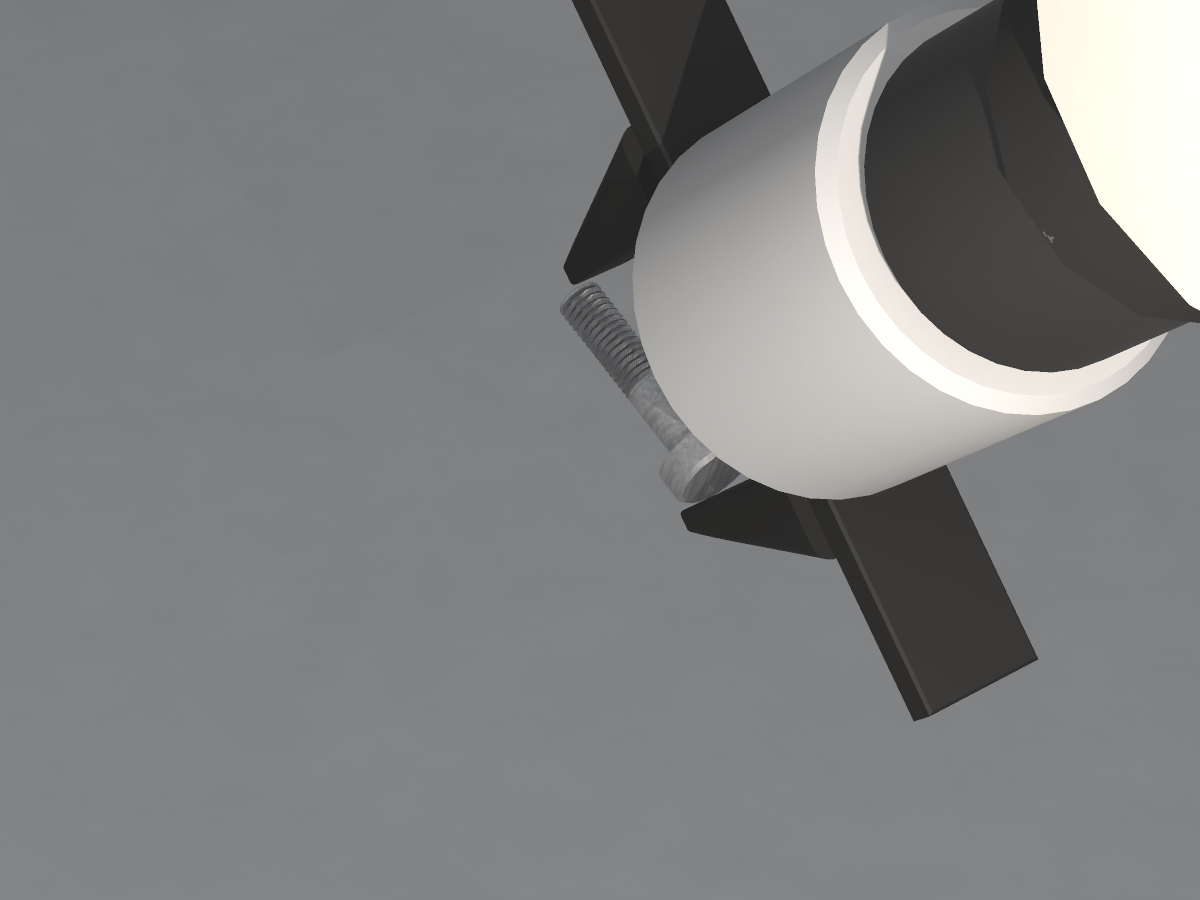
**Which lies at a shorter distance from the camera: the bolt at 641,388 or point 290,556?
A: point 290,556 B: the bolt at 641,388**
B

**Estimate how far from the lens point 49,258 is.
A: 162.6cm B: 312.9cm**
B

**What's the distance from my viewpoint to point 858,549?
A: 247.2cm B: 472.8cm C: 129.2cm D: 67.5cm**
D

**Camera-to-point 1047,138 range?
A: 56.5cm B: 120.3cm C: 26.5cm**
A

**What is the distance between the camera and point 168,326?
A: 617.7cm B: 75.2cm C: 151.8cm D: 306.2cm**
D

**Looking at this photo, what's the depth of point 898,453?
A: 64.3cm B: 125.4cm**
A

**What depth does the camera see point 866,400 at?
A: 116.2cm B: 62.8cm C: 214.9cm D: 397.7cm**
B

